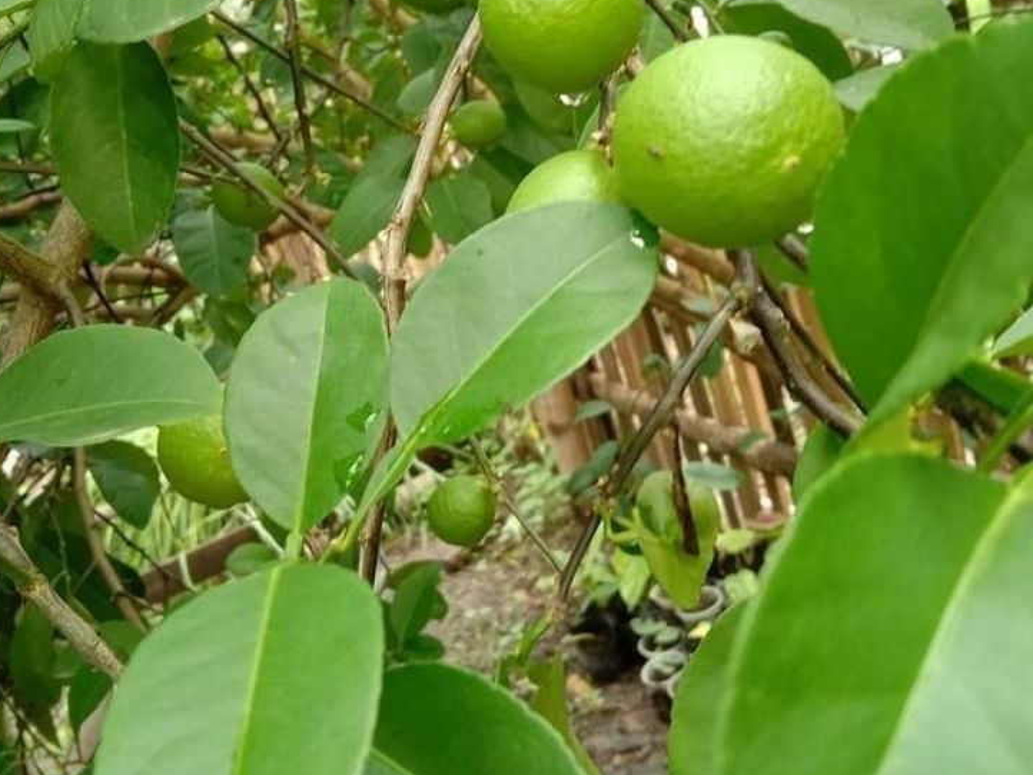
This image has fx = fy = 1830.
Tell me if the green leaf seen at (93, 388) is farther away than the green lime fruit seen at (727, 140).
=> yes
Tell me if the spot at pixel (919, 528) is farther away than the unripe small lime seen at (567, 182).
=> no
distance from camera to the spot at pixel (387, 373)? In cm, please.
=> 43.5 centimeters, roughly.
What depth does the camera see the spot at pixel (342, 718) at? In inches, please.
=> Somewhere near 13.6 inches.
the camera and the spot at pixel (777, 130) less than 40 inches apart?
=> yes
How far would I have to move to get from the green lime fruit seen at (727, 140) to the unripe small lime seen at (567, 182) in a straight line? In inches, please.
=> Just about 2.4 inches.
